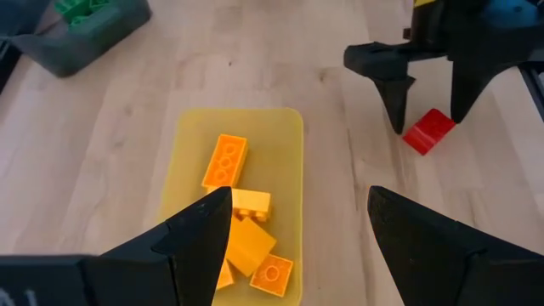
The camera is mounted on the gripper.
- the yellow bin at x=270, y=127 side relative to gripper (left/right): left
- finger-to-red block gap (m): 0.261
